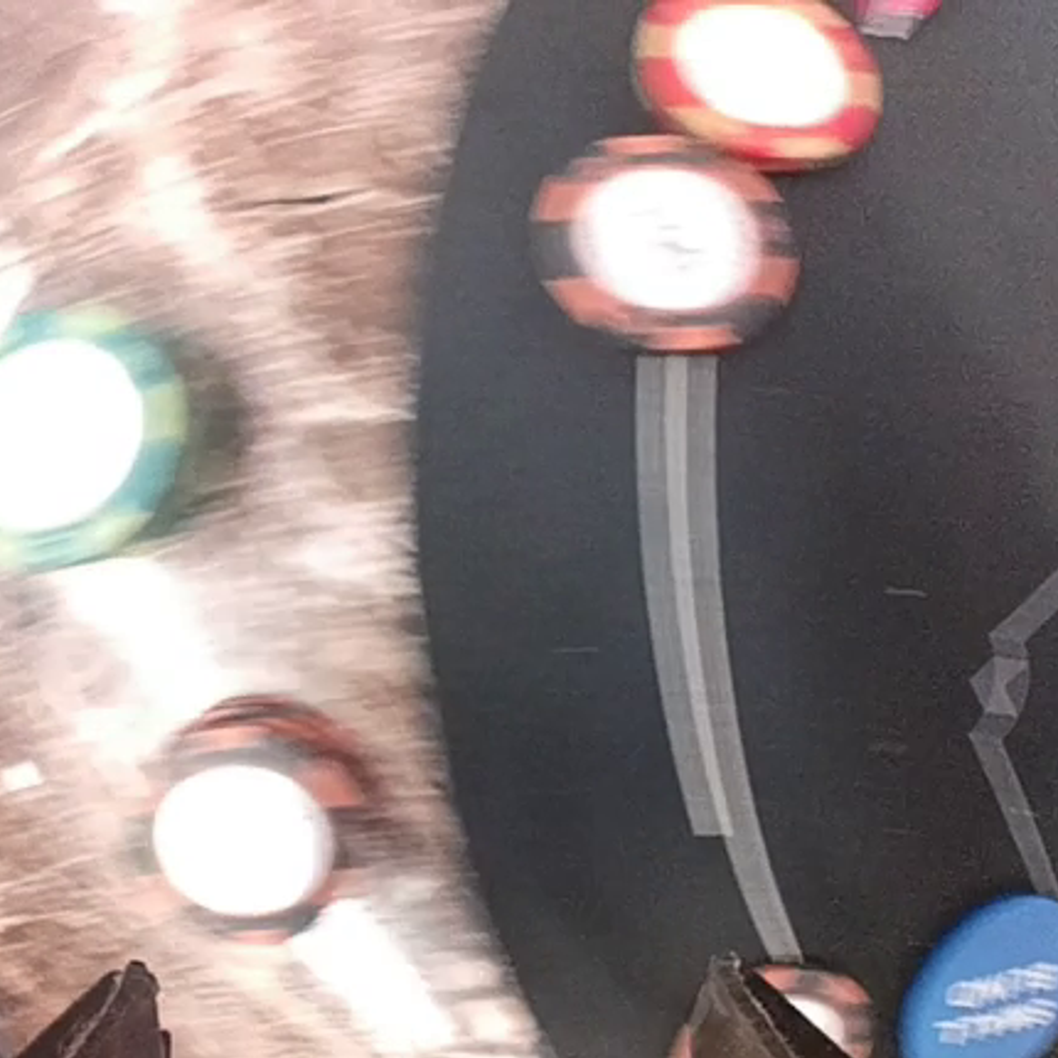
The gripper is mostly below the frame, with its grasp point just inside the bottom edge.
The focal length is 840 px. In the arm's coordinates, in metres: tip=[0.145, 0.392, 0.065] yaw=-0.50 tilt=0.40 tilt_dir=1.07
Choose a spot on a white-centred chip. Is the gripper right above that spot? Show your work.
White-centred chip: pixel (47, 431)
Going straight down, the gripper lands at: (433, 869)
Offset right in the picture ~ -0.055 m
Offset up in the picture ~ 0.075 m
Picture right, in the arm's axes = (cos(yaw), sin(yaw)) = (cos(-0.50), sin(-0.50)) = (0.878, -0.479)
Picture up, in the arm's axes = (-sin(yaw), cos(yaw)) = (0.479, 0.878)
Move = offset right * picture right + offset up * picture up = -0.055 * (0.878, -0.479) + 0.075 * (0.479, 0.878) = (-0.012, 0.092) m
Target = tip + move = (0.145, 0.392) + (-0.012, 0.092) = (0.133, 0.484) m
Distance to move = sqrt((-0.012)**2 + 0.092**2) = 0.093 m
Lined up (within 0.02 m)? 0.093 >= 0.02, so no
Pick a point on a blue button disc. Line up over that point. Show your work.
Blue button disc: pixel (995, 997)
Going straight down, the gripper lands at: (433, 869)
Offset right in the picture ~ 0.120 m
Offset up in the picture ~ -0.038 m
Picture right, in the arm's axes = (cos(yaw), sin(yaw)) = (cos(-0.50), sin(-0.50)) = (0.878, -0.479)
Picture up, in the arm's axes = (-sin(yaw), cos(yaw)) = (0.479, 0.878)
Move = offset right * picture right + offset up * picture up = 0.120 * (0.878, -0.479) + (-0.038) * (0.479, 0.878) = (0.087, -0.091) m
Target = tip + move = (0.145, 0.392) + (0.087, -0.091) = (0.232, 0.301) m
Distance to move = sqrt(0.087**2 + (-0.091)**2) = 0.126 m
Lined up already (within 0.02 m)? 0.126 >= 0.02, so no
